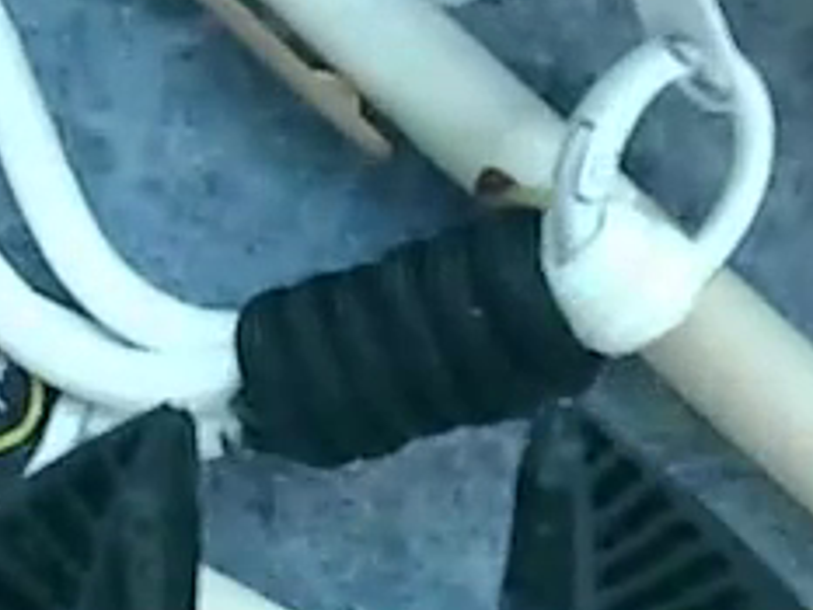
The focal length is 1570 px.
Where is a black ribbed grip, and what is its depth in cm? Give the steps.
Pixel: (416, 343)
Edges: (374, 262), (433, 430)
Apparent span = sqrt((433 - 374)^2 + (430 - 262)^2) = 178 px
True span ≈ 1.7 cm
Depth = focal length * true span / apparent span = 1570 * 1.7 / 178 = 15.0 cm
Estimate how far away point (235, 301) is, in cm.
15.7
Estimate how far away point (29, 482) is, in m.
0.115
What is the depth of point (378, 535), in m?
0.157
